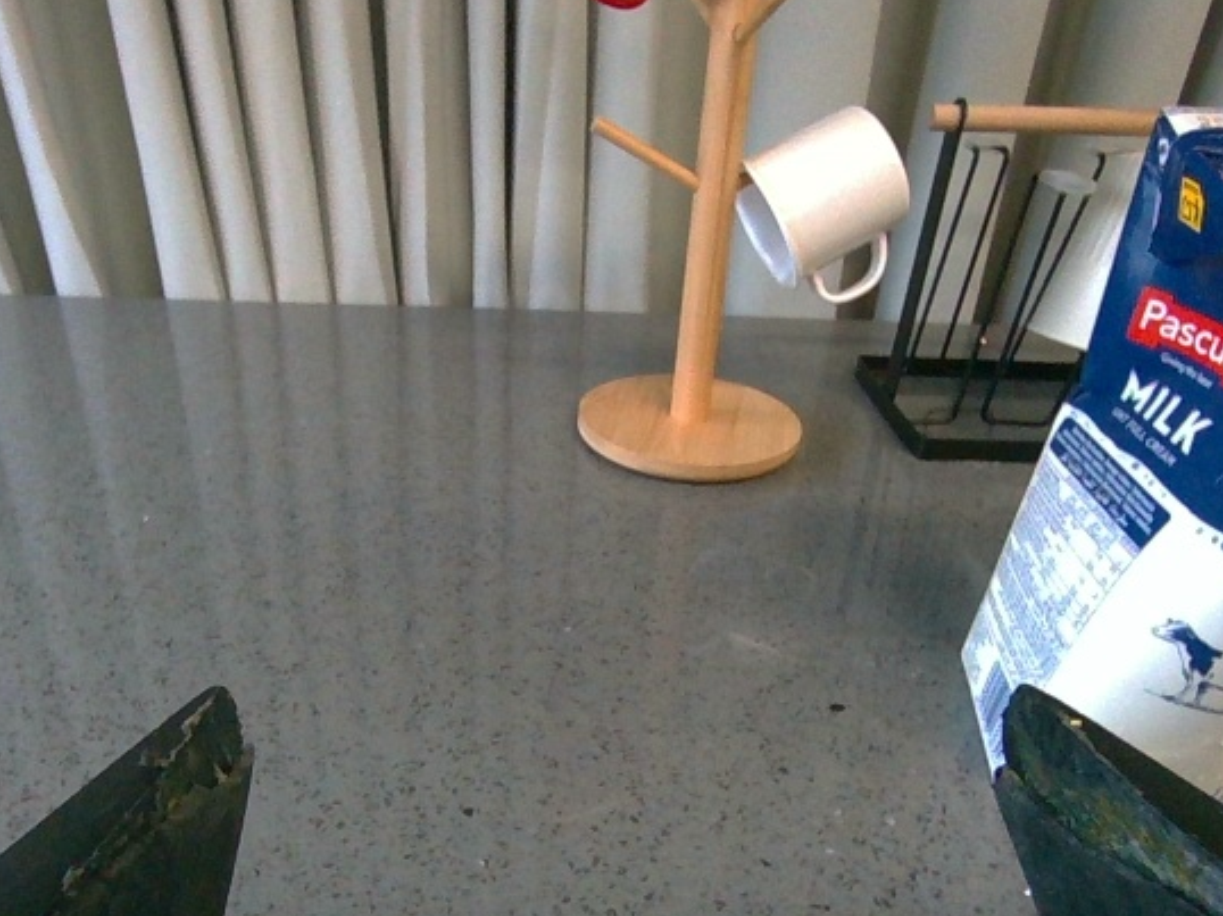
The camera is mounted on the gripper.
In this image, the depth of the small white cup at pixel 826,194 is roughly 17.3 inches.
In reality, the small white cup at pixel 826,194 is 3.3 inches wide.
